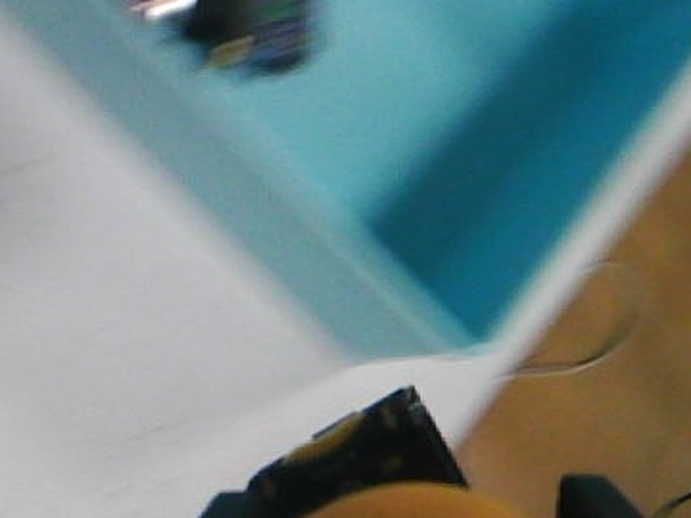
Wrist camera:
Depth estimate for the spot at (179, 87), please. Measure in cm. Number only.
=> 28.9
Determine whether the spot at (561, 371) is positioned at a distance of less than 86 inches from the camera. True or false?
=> true
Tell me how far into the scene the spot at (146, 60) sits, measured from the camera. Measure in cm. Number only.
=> 29.1
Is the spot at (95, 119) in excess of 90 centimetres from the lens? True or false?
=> false
